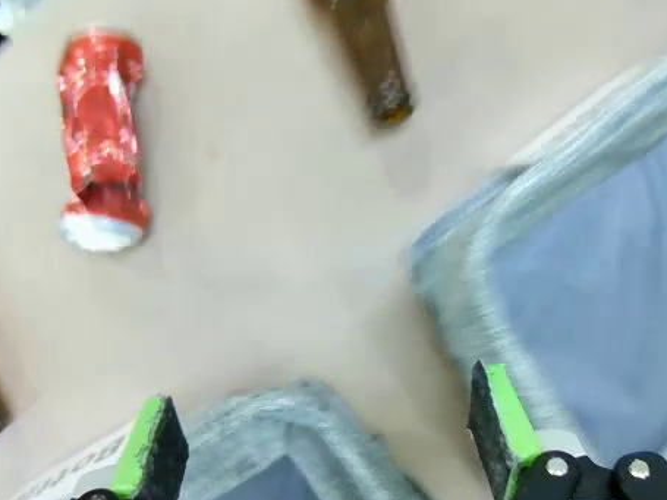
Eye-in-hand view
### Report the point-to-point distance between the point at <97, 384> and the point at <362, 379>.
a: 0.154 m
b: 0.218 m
a

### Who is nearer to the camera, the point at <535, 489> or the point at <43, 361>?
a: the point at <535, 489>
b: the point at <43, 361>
a

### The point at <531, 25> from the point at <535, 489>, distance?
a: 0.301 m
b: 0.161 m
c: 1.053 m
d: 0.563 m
a

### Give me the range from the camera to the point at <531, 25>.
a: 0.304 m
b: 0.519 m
a

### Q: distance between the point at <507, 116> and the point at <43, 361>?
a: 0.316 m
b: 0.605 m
a

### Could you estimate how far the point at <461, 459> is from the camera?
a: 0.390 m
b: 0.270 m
b

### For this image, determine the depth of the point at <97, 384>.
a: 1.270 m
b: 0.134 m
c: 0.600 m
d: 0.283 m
d

